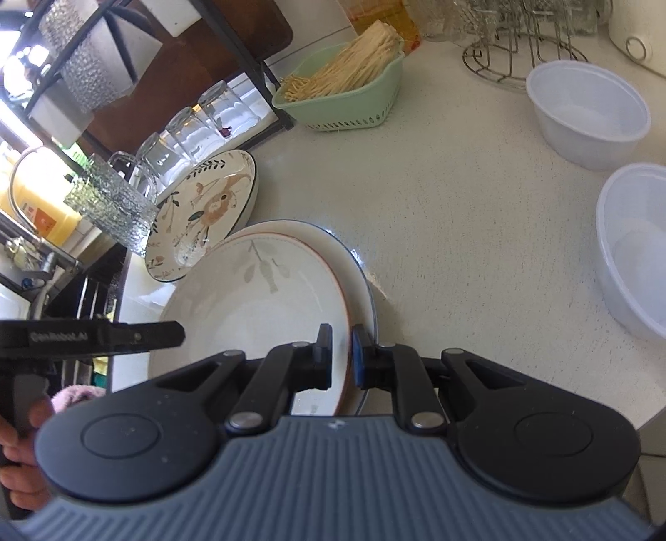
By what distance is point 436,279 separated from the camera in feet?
0.662

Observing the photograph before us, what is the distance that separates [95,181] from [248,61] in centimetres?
24.1

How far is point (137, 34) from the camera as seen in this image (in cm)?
23.7

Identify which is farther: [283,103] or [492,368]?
[283,103]

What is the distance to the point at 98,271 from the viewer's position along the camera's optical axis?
540 millimetres

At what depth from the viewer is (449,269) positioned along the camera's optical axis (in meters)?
0.201

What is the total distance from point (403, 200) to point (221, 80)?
1.057 ft

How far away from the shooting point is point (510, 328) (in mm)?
164

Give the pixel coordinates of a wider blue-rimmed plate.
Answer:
(359,276)

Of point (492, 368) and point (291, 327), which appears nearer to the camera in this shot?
point (492, 368)

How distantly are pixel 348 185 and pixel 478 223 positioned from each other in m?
0.126

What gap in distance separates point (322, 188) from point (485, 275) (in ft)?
0.570

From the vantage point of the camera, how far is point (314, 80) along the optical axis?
30.0 centimetres

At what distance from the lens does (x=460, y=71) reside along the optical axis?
1.007ft

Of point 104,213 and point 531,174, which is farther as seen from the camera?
point 104,213

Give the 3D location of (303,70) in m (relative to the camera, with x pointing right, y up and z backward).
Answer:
(-0.042, 0.233, -0.338)

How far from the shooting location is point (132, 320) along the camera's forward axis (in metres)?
0.337

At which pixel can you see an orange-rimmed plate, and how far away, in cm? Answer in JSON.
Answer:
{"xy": [258, 304], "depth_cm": 21.1}

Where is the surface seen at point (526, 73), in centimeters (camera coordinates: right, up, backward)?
(21.8, 20.9, -25.9)
